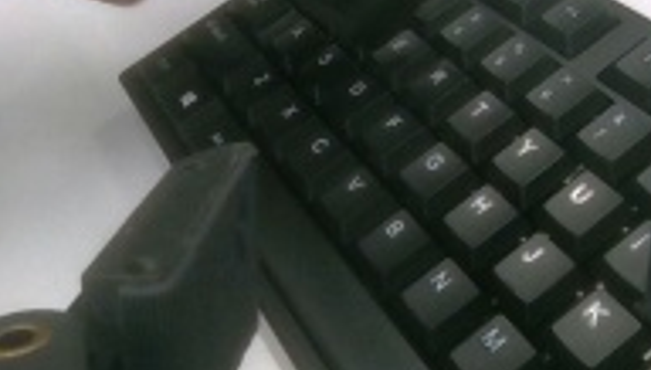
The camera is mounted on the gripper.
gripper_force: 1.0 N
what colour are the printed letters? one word White
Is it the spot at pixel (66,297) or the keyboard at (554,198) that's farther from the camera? the spot at pixel (66,297)
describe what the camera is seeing A close, slightly blurry view of a keyboard on a pale surface, with a dark gripper part reaching in from the lower left.
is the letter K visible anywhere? Yes, near the lower right
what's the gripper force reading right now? 1.0 N
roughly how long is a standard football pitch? A standard football pitch is about 105 metres long.
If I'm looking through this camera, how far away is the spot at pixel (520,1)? 8.1 inches
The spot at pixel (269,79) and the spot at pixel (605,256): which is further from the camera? the spot at pixel (269,79)
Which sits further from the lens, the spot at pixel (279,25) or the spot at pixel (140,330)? the spot at pixel (279,25)
